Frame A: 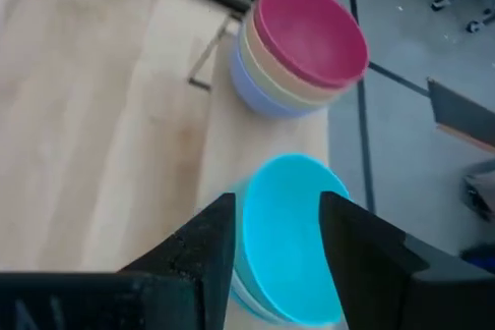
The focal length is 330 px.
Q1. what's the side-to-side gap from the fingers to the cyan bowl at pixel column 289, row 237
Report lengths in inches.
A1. right 1.6 in

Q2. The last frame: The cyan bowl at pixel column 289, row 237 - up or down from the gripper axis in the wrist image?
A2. down

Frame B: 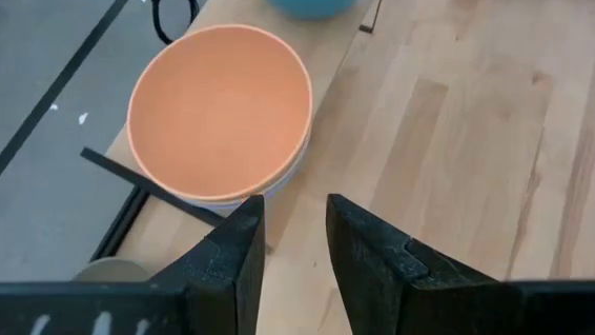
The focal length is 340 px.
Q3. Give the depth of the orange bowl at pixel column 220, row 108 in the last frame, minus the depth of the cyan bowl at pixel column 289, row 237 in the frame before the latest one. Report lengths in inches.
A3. -2.4 in

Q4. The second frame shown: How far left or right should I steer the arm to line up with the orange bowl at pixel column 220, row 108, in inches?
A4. left 2.2 in

